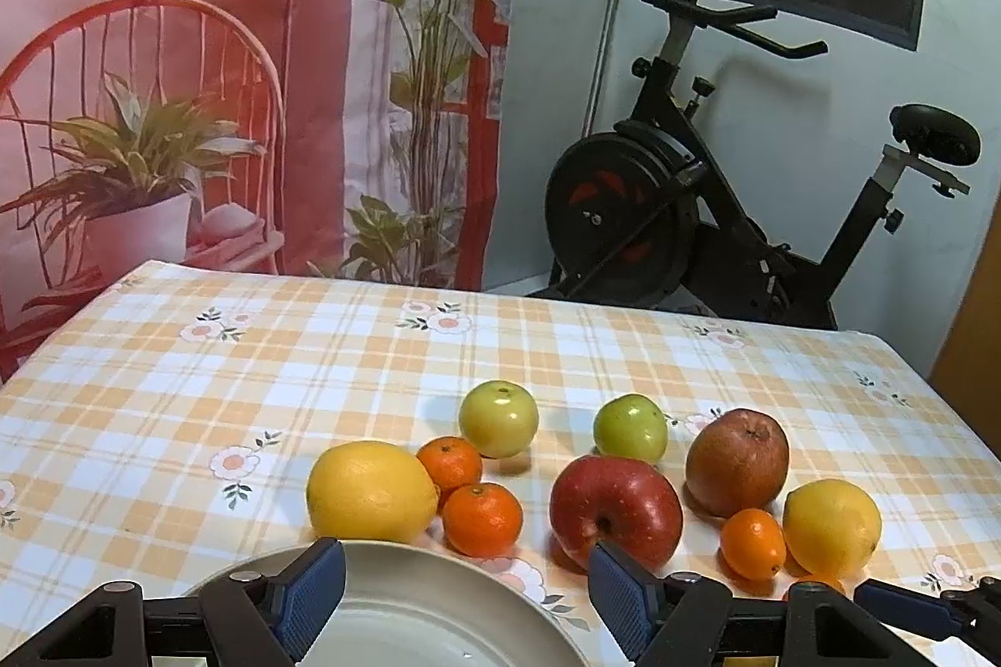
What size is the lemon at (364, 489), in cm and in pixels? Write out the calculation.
True span ≈ 6.3 cm
Edge pixels: (307, 486), (437, 494)
Span in pixels = sqrt((437 - 307)^2 + (494 - 486)^2) = 130 px
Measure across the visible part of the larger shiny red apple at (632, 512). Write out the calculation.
True span ≈ 6.5 cm
Edge pixels: (549, 512), (682, 513)
Span in pixels = sqrt((682 - 549)^2 + (513 - 512)^2) = 133 px
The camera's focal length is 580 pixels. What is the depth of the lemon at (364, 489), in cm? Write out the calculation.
Distance from the camera = focal length * true span / span in pixels = 580 * 6.3 / 130 = 28.1 cm
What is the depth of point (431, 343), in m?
0.462
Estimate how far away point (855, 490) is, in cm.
26.9
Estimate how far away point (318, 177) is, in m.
0.765
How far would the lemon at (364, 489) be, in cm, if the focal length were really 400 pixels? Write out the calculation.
Distance from the camera = focal length * true span / span in pixels = 400 * 6.3 / 130 = 19.4 cm
